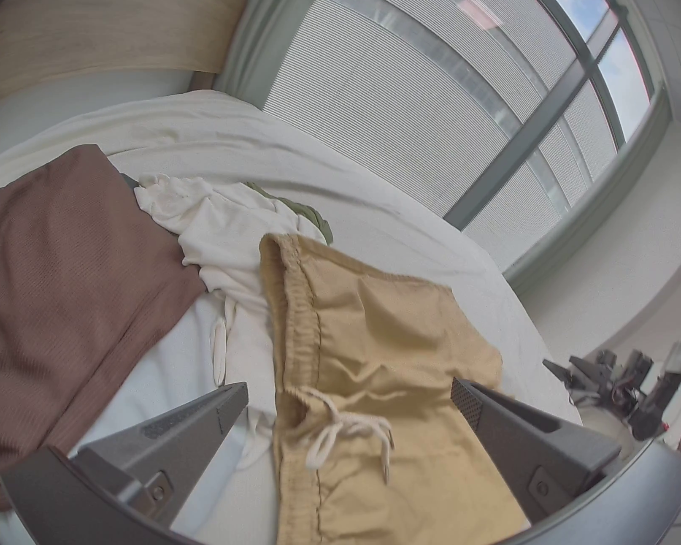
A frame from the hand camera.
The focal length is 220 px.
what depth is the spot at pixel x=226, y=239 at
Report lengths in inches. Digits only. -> 7.8
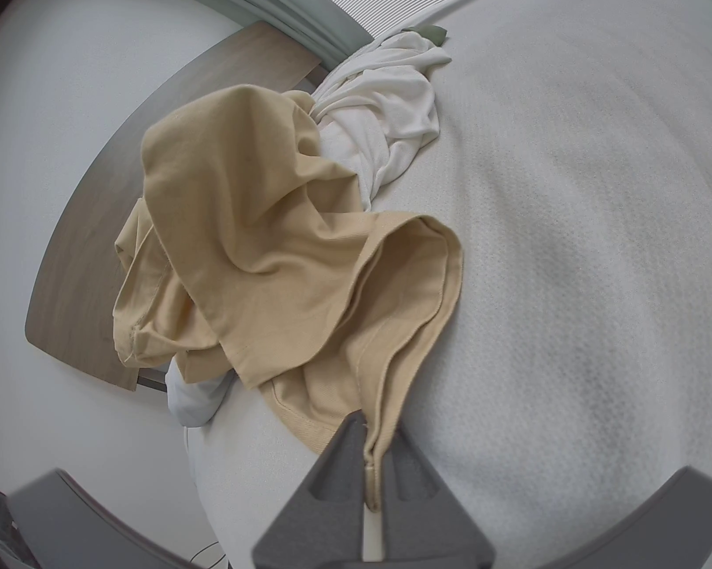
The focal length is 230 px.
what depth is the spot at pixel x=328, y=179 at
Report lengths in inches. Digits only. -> 4.3
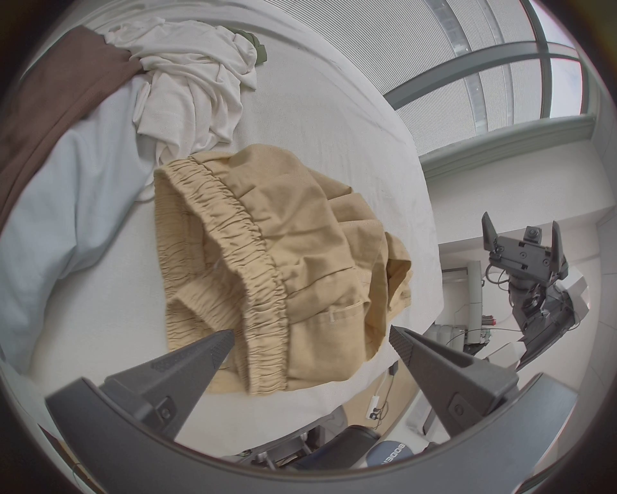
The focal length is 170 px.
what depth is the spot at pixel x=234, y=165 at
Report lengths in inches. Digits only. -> 4.5
